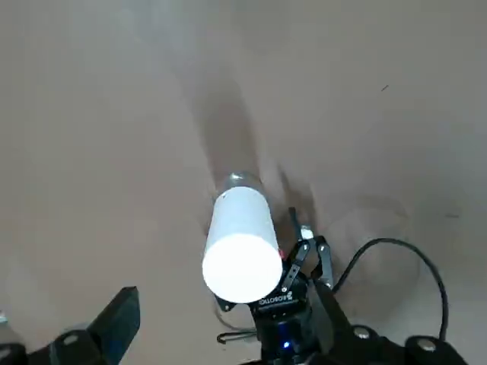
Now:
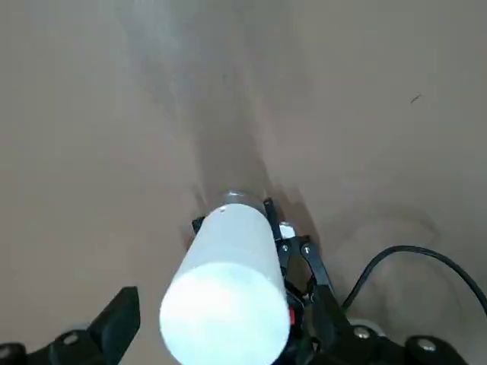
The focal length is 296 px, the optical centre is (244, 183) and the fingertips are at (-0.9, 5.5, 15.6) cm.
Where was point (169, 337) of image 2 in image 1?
[211, 286]
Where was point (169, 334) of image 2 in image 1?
[211, 285]
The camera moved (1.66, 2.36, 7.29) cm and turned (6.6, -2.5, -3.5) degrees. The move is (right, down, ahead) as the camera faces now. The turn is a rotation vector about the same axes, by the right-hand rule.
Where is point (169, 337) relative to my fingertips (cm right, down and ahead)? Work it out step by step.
Match in image 1: (211, 286)
Lens distortion: small
With the camera's turn undone = (211, 286) rotated by (-6.6, 2.5, 3.5) degrees = (215, 323)
Shift in x = 215 - 169 = 46 px
Pixels from centre = 215 - 244 = -29 px
Depth = (focal length * move right - pixels from centre * move ahead) / shift = (296 * 1.66 - (-29) * 7.29) / 46 = (491.36 - (-211.41)) / 46 = 702.77 / 46 = 15.3 cm
Right of the camera = (x - centre x) * depth / focal length = (169 - 244) * 15.3 / 296 = -3.9 cm
Down from the camera = (y - centre y) * depth / focal length = (337 - 183) * 15.3 / 296 = 8.0 cm
Offset = (right, down, depth) - fingertips = (-3.9, 8.0, 15.3) - (-0.9, 5.5, 15.6) = (-3.0, 2.5, -0.3) cm
Between the fingers? no
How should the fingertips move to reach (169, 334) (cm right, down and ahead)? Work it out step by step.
Match in image 1: (211, 285)
Lens distortion: small
With the camera's turn undone = (211, 285) rotated by (-6.6, 2.5, 3.5) degrees = (215, 322)
Shift in x = 215 - 169 = 46 px
Pixels from centre = 215 - 244 = -29 px
Depth = (focal length * move right - pixels from centre * move ahead) / shift = (296 * 1.66 - (-29) * 7.29) / 46 = (491.36 - (-211.41)) / 46 = 702.77 / 46 = 15.3 cm
Right of the camera = (x - centre x) * depth / focal length = (169 - 244) * 15.3 / 296 = -3.9 cm
Down from the camera = (y - centre y) * depth / focal length = (334 - 183) * 15.3 / 296 = 7.8 cm
Offset = (right, down, depth) - fingertips = (-3.9, 7.8, 15.3) - (-0.9, 5.5, 15.6) = (-3.0, 2.3, -0.3) cm
Between the fingers? no
